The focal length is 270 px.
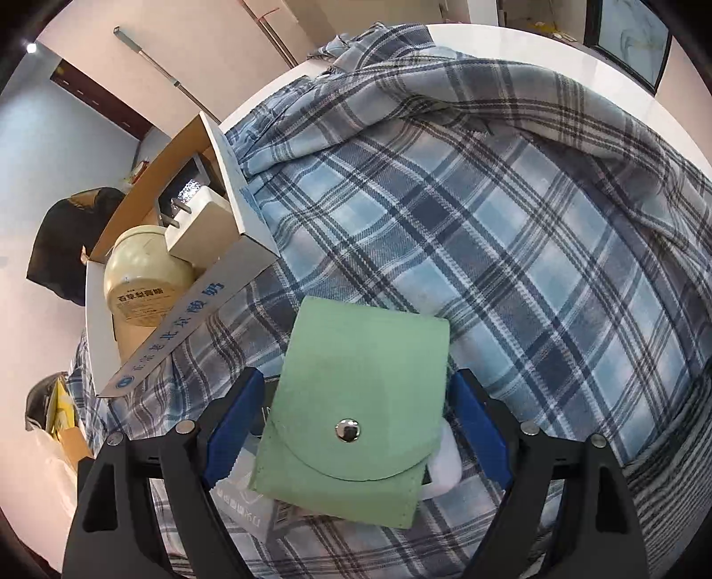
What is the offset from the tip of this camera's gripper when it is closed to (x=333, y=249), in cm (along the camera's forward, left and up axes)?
(2.1, 1.3, 6.3)

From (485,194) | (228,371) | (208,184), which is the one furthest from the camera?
(208,184)

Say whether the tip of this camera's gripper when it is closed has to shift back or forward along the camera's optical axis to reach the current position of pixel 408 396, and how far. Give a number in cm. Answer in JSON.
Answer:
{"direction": "back", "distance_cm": 2.6}

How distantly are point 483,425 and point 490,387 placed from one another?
3.7 cm

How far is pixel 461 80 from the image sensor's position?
0.109 meters

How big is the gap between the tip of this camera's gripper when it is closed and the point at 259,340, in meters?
0.067

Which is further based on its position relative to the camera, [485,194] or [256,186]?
[256,186]

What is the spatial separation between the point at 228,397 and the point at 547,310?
0.473 feet

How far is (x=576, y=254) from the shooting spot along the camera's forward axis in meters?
0.107

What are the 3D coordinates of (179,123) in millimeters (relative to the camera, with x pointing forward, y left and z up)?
(1036, 957, 952)

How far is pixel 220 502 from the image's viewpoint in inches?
3.95

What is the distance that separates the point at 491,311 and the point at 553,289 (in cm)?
3.6

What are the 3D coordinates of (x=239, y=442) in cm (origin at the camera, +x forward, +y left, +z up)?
(8.2, 4.2, -5.2)

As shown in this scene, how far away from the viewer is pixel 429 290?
0.422 ft

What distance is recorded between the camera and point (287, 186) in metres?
0.183

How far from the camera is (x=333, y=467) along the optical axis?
92 mm

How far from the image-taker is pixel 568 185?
11.3cm

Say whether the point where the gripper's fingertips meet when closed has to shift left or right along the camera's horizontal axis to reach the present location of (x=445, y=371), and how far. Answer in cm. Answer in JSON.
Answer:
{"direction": "right", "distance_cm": 3.7}

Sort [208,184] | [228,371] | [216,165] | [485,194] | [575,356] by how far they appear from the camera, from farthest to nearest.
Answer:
[216,165]
[208,184]
[228,371]
[485,194]
[575,356]

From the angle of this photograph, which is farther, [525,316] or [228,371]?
[228,371]

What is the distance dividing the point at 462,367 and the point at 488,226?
0.241 feet

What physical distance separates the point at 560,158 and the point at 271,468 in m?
0.223

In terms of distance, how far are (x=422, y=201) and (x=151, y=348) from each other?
0.695 feet

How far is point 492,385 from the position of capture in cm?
10.9

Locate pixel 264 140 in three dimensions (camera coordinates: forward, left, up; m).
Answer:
(0.194, 0.076, 0.132)

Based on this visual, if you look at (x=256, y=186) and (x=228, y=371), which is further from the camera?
(x=256, y=186)

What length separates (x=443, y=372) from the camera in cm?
10.7
